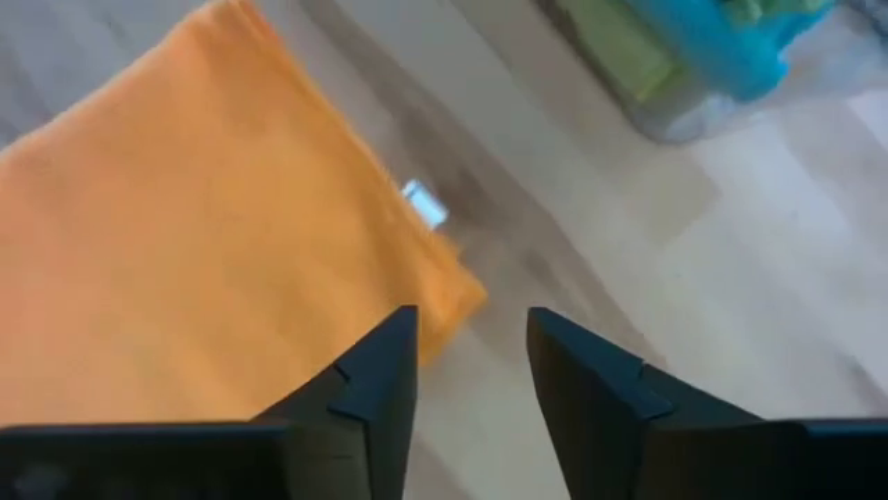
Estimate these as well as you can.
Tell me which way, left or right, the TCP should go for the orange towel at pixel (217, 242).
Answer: left
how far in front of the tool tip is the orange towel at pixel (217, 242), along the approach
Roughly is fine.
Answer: 7 cm
